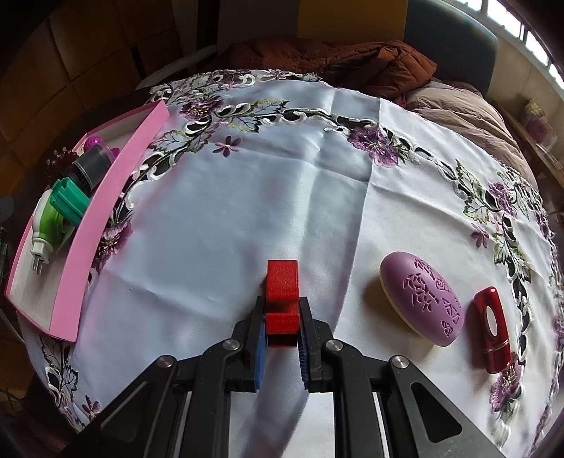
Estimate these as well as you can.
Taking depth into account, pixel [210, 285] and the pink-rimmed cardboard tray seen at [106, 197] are 13.6 cm apart.
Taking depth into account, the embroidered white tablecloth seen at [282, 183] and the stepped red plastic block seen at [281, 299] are 10.1 cm apart.
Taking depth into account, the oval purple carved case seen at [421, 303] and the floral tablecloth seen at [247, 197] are 14.1 cm apart.
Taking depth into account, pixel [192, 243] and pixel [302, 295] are 8.4 cm apart.
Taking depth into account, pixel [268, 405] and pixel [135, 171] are 24.6 cm apart.
